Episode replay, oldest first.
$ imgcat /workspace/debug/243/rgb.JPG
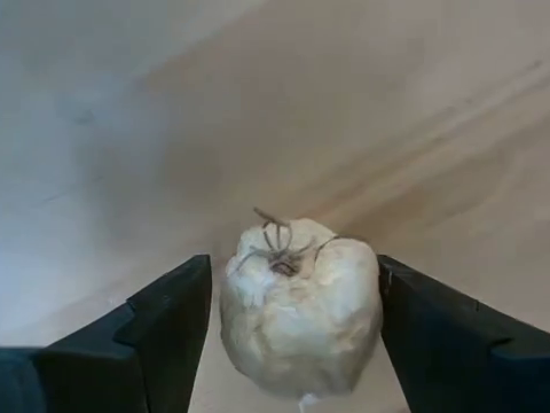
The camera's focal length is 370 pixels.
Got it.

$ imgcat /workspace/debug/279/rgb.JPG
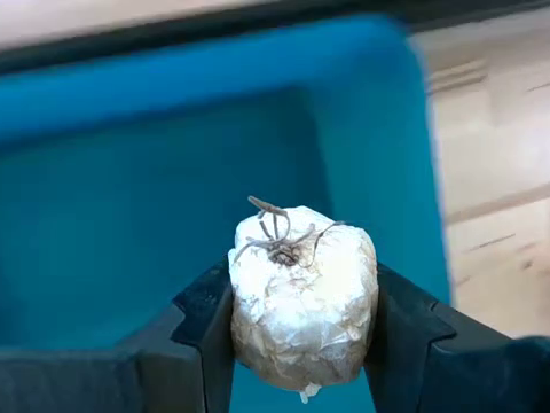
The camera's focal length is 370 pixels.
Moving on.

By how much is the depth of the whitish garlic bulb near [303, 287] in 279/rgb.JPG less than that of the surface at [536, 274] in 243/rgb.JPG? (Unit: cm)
4.3 cm.
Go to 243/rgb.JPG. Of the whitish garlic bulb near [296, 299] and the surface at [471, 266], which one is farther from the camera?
The surface at [471, 266].
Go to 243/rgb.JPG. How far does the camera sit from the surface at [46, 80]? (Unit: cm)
~9.6 cm.
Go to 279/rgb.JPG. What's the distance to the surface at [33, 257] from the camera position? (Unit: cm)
~15.1 cm.
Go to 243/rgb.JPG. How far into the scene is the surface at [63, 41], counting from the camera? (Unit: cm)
~9.4 cm.
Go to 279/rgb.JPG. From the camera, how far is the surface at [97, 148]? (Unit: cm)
~15.1 cm.
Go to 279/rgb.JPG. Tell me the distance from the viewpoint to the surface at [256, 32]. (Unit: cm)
~15.2 cm.
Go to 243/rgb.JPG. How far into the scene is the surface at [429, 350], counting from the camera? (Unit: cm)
~7.6 cm.
